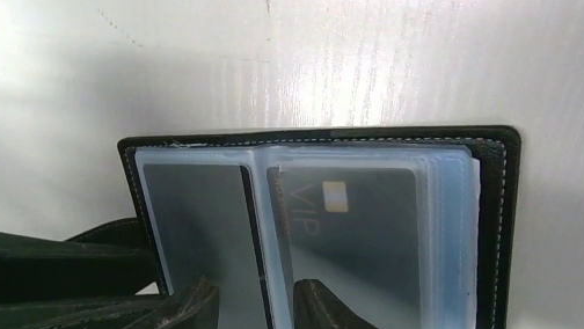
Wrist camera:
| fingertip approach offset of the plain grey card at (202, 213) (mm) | 47 |
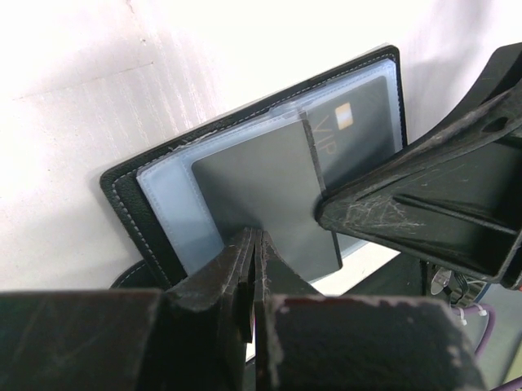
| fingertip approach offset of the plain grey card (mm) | 14 |
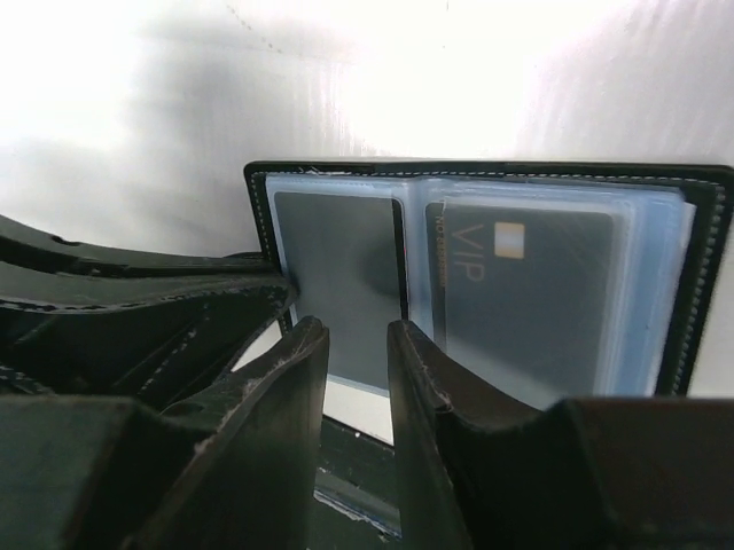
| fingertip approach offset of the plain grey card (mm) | 34 |
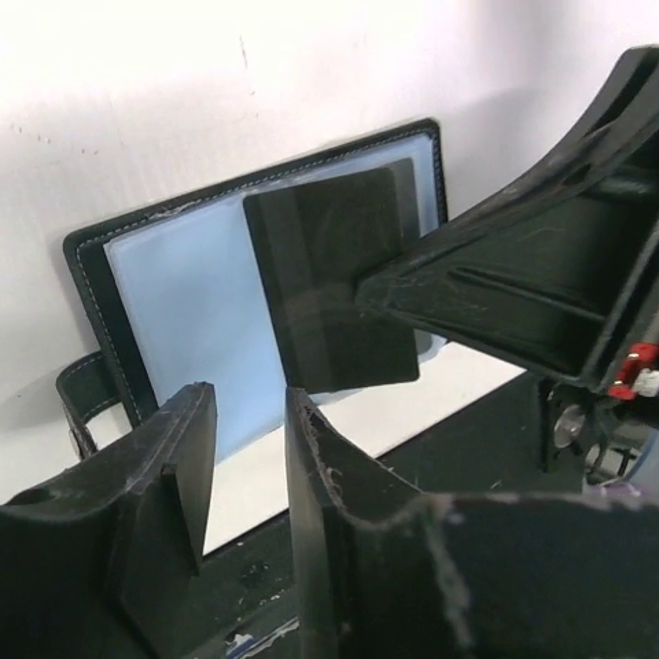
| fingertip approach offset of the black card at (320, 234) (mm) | 74 |
